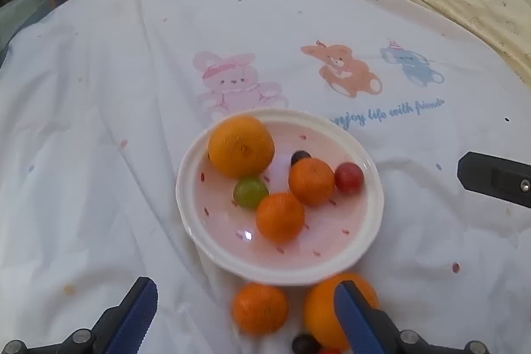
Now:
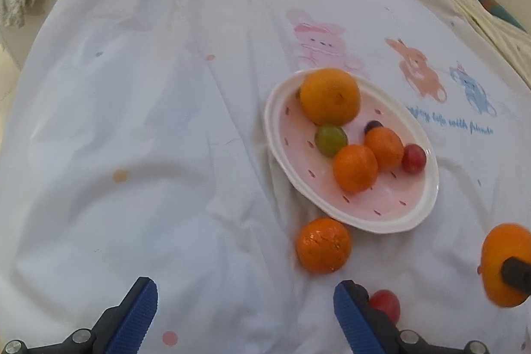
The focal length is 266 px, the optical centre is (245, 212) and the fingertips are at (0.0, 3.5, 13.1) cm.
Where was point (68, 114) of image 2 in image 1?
[18, 238]
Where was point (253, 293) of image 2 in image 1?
out of view
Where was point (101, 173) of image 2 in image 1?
[55, 291]
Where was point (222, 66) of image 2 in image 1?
[135, 149]
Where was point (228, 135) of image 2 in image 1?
[149, 225]
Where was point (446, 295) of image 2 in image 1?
[418, 313]
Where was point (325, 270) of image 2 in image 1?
[267, 330]
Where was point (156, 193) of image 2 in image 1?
[100, 297]
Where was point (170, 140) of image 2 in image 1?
[101, 246]
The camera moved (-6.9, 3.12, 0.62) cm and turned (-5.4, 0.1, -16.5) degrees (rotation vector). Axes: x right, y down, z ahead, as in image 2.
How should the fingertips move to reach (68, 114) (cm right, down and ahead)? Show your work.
In image 1: (18, 238)
Lens distortion: too large to triangulate
Depth by eye ~ 19.7 cm
Right of the camera ~ -16.7 cm
Down from the camera ~ -9.3 cm
From the fingertips = (right, down, depth) - fingertips = (-16.7, -9.3, 19.7) - (0.0, 3.5, 13.1) = (-16.7, -12.8, 6.6) cm
Between the fingers? no
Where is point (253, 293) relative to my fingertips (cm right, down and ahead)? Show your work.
In image 1: out of view, so can't triangulate
Depth by eye ~ 18.1 cm
Right of the camera ~ 0.6 cm
Down from the camera ~ 5.7 cm
From the fingertips = (right, down, depth) - fingertips = (0.6, 5.7, 18.1) - (0.0, 3.5, 13.1) = (0.6, 2.2, 5.0) cm
Between the fingers? no
